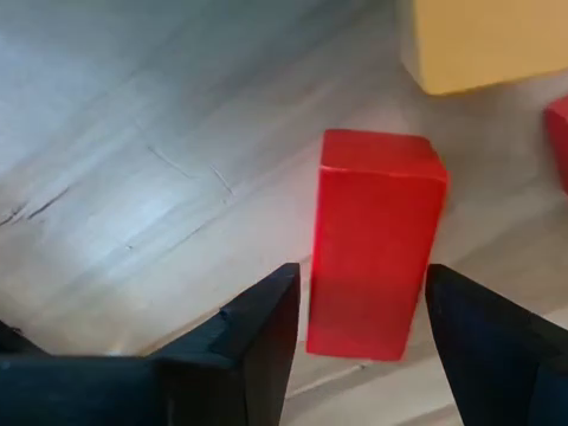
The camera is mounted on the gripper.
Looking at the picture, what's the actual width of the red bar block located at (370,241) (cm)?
2.9 centimetres wide.
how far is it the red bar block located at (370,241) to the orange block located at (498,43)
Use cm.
About 5.0 centimetres.
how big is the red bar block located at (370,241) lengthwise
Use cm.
It's about 6.6 centimetres long.
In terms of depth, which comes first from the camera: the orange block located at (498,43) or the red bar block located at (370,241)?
Should be the orange block.
